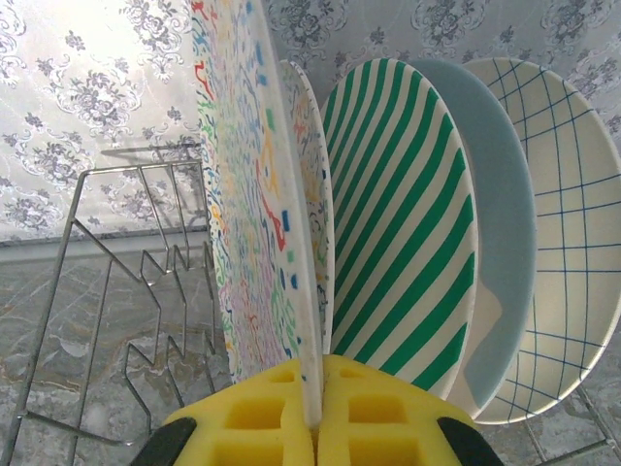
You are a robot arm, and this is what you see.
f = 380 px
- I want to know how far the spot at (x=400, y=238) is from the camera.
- Approximately 0.21 m.
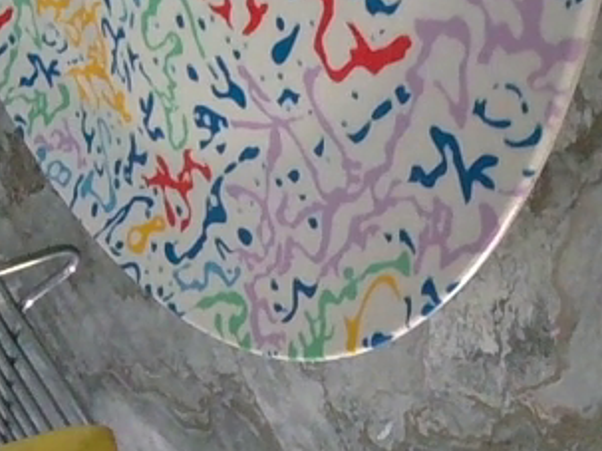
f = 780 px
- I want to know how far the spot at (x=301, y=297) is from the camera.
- Approximately 0.18 m.
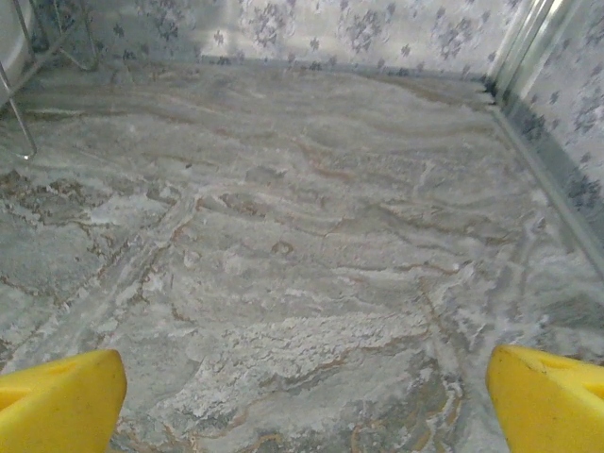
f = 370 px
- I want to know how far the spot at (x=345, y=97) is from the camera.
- Approximately 0.40 m.
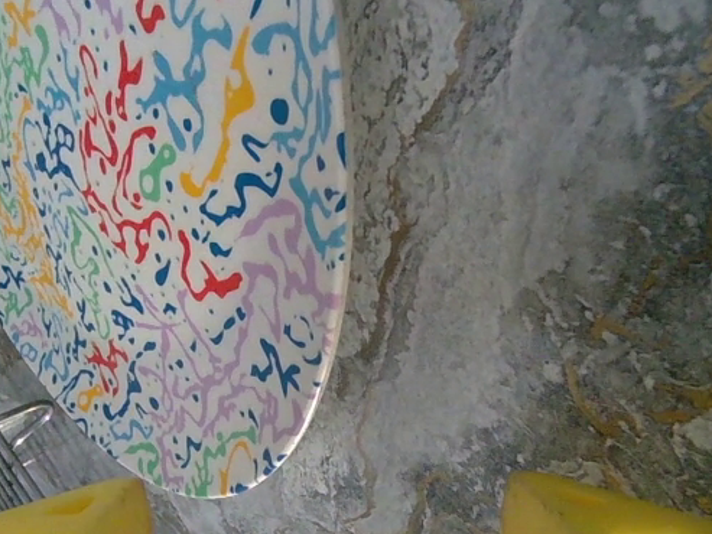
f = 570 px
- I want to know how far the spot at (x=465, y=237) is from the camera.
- Approximately 0.09 m.
